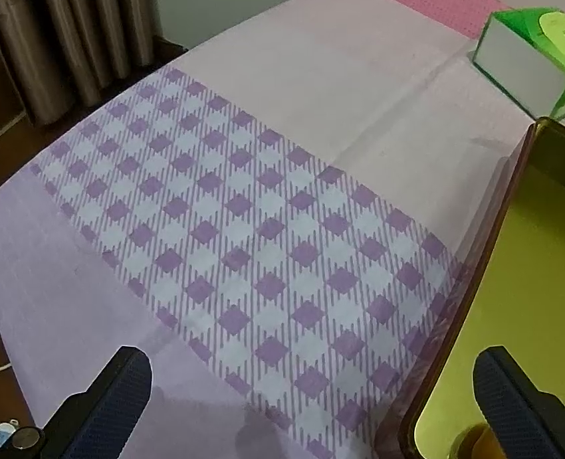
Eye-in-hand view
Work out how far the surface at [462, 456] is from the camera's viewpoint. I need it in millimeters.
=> 167 mm
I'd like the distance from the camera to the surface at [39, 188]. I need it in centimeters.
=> 24.2 cm
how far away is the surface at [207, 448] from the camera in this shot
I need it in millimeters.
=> 170 mm
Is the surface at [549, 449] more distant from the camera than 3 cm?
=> Yes
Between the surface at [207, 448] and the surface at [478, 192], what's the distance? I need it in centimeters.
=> 22.5 cm
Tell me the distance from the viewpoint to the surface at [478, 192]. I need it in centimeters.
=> 25.0 cm
